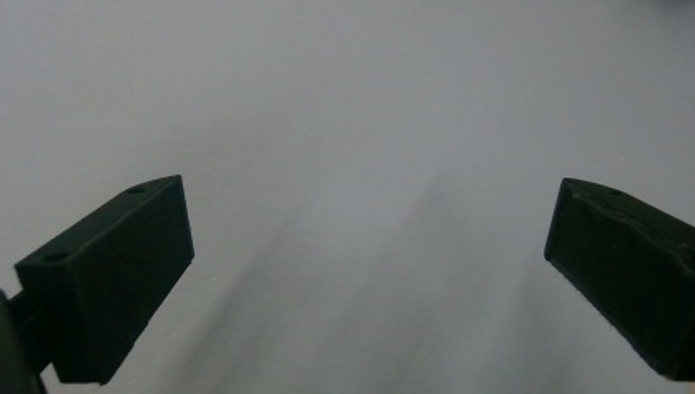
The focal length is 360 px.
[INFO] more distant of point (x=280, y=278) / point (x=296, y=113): point (x=296, y=113)
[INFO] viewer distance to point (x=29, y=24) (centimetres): 17.5
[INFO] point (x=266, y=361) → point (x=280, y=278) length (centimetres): 2.7
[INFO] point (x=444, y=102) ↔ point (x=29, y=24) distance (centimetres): 20.5
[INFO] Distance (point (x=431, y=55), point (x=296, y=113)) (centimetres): 7.6
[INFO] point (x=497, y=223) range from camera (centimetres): 14.3
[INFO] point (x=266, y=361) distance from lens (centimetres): 11.4
